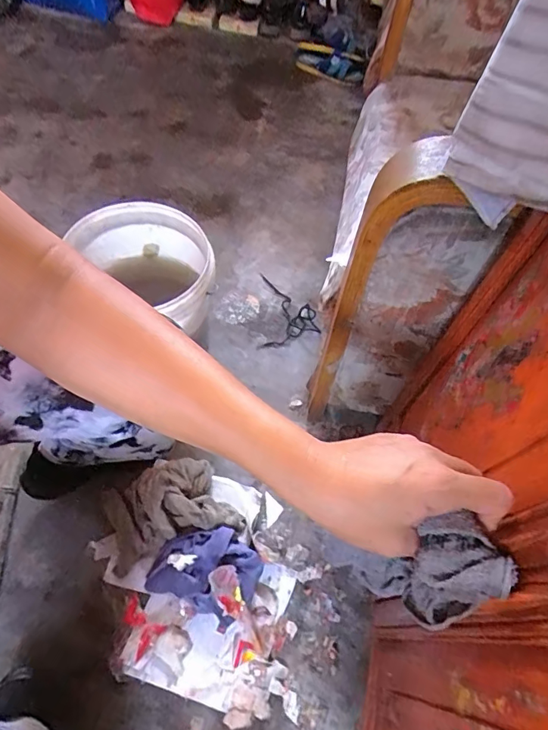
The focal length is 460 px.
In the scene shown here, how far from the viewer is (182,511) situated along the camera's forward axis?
2.411ft

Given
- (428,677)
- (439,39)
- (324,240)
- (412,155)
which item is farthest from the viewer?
(324,240)

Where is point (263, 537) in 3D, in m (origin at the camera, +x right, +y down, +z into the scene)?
(-0.018, 0.293, 0.774)

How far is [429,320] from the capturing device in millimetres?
587

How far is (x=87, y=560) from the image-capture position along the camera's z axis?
0.74 m

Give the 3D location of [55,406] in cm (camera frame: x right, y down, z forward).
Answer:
(-18.3, 3.5, 38.4)

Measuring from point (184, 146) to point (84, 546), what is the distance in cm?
114.8

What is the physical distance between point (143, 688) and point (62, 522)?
278mm

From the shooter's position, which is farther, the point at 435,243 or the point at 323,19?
the point at 323,19

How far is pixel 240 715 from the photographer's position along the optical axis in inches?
25.45

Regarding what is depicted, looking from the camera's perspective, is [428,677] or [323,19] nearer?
[428,677]

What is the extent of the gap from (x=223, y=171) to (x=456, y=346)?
96.7 centimetres

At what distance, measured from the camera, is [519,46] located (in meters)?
0.31

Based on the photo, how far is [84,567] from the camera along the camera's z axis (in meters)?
0.73

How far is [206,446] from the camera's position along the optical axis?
1.052 ft

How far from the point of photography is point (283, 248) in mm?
1142

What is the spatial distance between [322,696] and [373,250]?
63.8 cm

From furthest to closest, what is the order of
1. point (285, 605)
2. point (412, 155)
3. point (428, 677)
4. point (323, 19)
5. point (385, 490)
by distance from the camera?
point (323, 19) > point (285, 605) > point (412, 155) > point (428, 677) > point (385, 490)

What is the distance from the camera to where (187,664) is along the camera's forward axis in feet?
2.21

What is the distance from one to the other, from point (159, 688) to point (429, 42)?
1.34 metres

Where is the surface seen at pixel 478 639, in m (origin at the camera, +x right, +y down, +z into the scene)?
(0.143, 0.192, 0.320)

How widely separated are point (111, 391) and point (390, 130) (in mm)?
781
